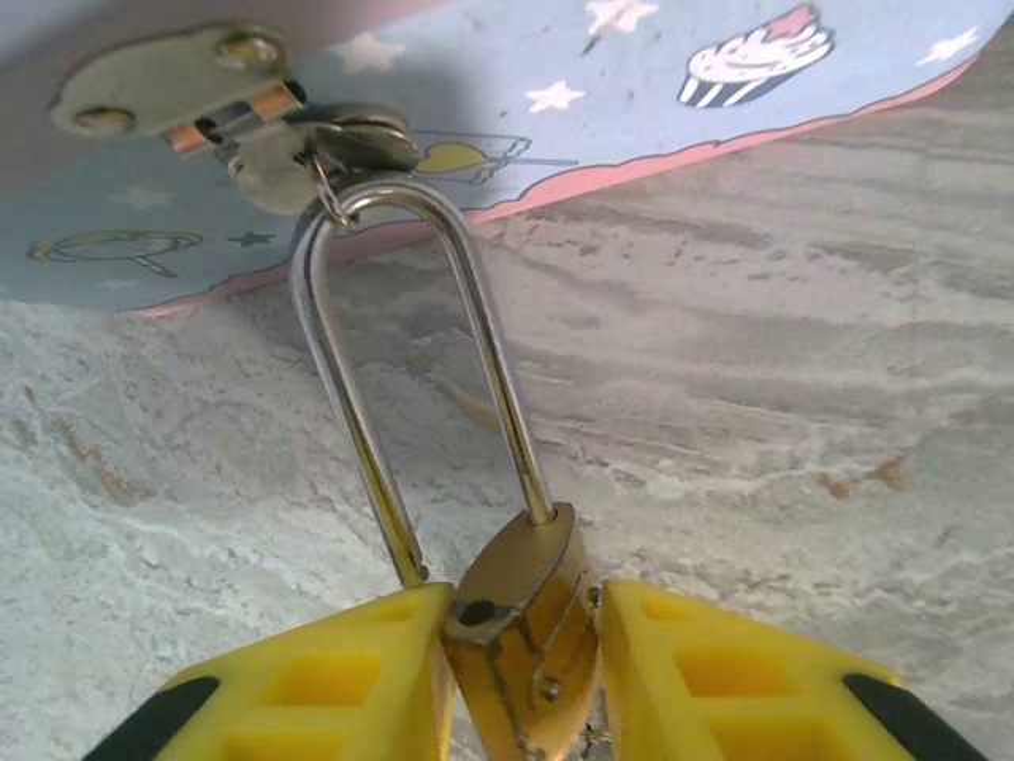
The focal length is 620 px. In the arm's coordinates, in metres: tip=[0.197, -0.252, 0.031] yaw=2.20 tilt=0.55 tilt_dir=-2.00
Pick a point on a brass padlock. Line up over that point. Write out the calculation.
Brass padlock: at (515, 611)
Spot straight below the gripper: (523, 615)
Gap right in the picture ≈ 0.003 m
Gap up in the picture ≈ 0.006 m
Picture right, in the arm's axes = (cos(yaw), sin(yaw)) = (cos(2.20), sin(2.20)) = (-0.589, 0.808)
Picture up, in the arm's axes = (-sin(yaw), cos(yaw)) = (-0.808, -0.589)
Move = gap right · picture right + gap up · picture up = 0.003 · (-0.589, 0.808) + 0.006 · (-0.808, -0.589) = (-0.007, -0.001) m
Goal = tip + move = (0.197, -0.252) + (-0.007, -0.001) = (0.190, -0.253) m
Length of the move = √((-0.007)² + (-0.001)²) = 0.007 m
Lined up already (within 0.02 m)? 0.007 < 0.02, so yes
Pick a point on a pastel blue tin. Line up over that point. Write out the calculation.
Pastel blue tin: at (634, 95)
Spot straight below the gripper: (523, 615)
Gap right in the picture ≈ 0.019 m
Gap up in the picture ≈ 0.068 m
Picture right, in the arm's axes = (cos(yaw), sin(yaw)) = (cos(2.20), sin(2.20)) = (-0.589, 0.808)
Picture up, in the arm's axes = (-sin(yaw), cos(yaw)) = (-0.808, -0.589)
Move = gap right · picture right + gap up · picture up = 0.019 · (-0.589, 0.808) + 0.068 · (-0.808, -0.589) = (-0.066, -0.025) m
Goal = tip + move = (0.197, -0.252) + (-0.066, -0.025) = (0.131, -0.277) m
Length of the move = √((-0.066)² + (-0.025)²) = 0.071 m
Lined up already (within 0.02 m)? 0.071 ≥ 0.02, so no
